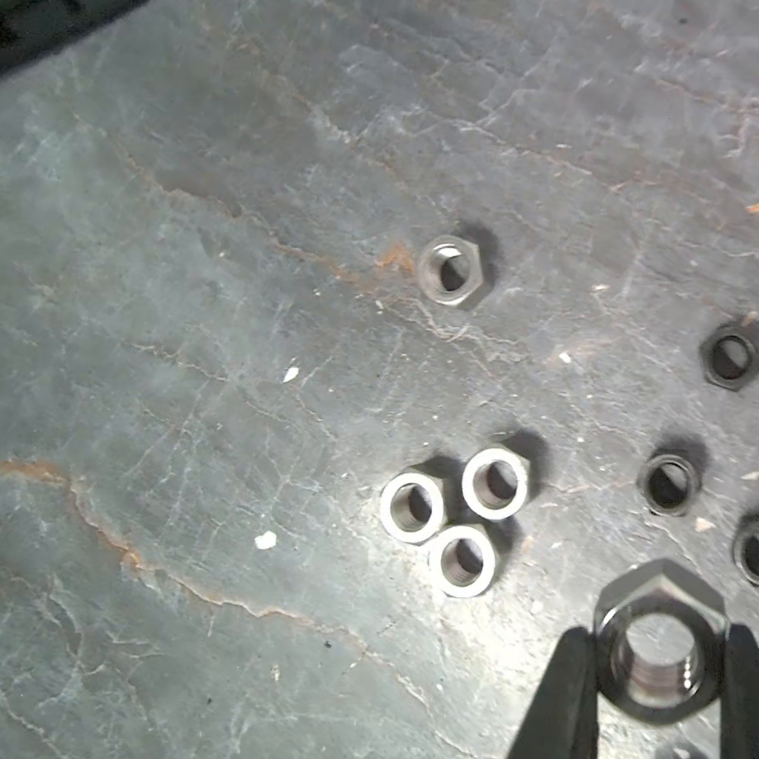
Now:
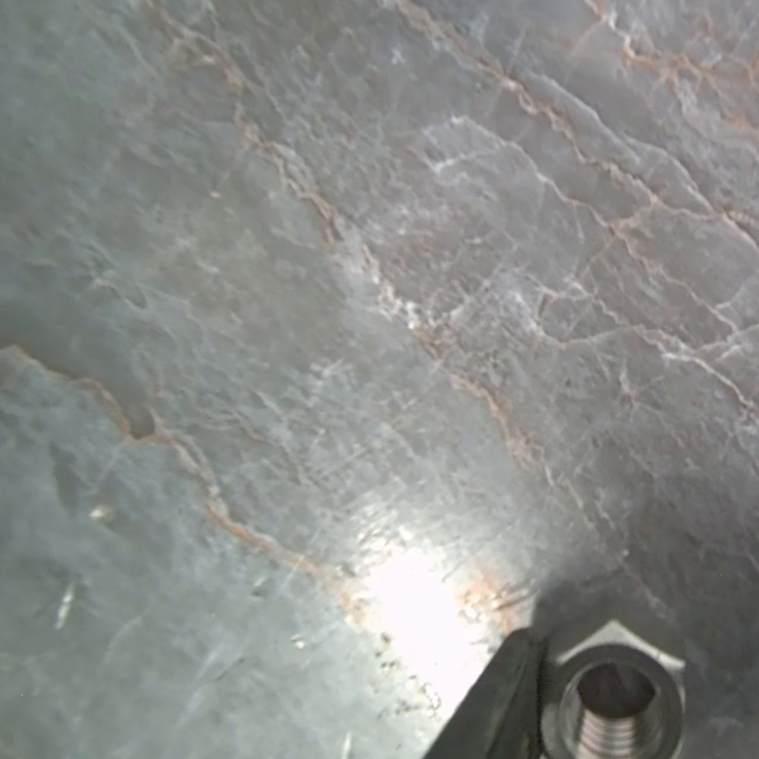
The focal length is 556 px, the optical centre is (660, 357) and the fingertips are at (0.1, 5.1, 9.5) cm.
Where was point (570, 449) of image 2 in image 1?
[425, 181]
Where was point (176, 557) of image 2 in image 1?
[258, 266]
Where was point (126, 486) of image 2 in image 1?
[233, 239]
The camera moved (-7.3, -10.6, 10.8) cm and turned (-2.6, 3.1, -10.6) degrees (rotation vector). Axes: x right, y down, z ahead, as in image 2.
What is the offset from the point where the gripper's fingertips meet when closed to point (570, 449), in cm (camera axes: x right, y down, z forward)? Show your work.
Same point in image 1: (425, 181)
Lens distortion: small, but non-square pixels can throw off triangulation
Depth ~ 10.1 cm
Right of the camera = (x - centre x) * depth / focal length = (570 - 660) * 10.1 / 556 = -1.6 cm
Down from the camera = (y - centre y) * depth / focal length = (449 - 357) * 10.1 / 556 = 1.7 cm
From the fingertips = (right, down, depth) - fingertips = (-1.6, 1.7, 10.1) - (0.1, 5.1, 9.5) = (-1.7, -3.4, 0.6) cm
Is that point where the fingertips would close? no
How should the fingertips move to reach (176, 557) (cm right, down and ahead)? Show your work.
Same point in image 1: (258, 266)
Lens distortion: small
Without the rotation = (258, 266) rotated by (2.6, -3.1, 10.6) degrees = (233, 156)
Shift in y = 156 - 557 = -401 px
Pixels from centre = 156 - 357 = -201 px
Depth = (focal length * move down - pixels from centre * move ahead) / shift = (556 * (-10.6) - (-201) * 10.8) / (-401) = (-5893.6 - (-2170.8)) / (-401) = -3722.8 / (-401) = 9.3 cm
Right of the camera ~ -8.1 cm
Down from the camera ~ 3.1 cm
From the fingertips = (right, down, depth) - fingertips = (-8.1, 3.1, 9.3) - (0.1, 5.1, 9.5) = (-8.2, -2.0, -0.2) cm
Is that point where the fingertips would close? no
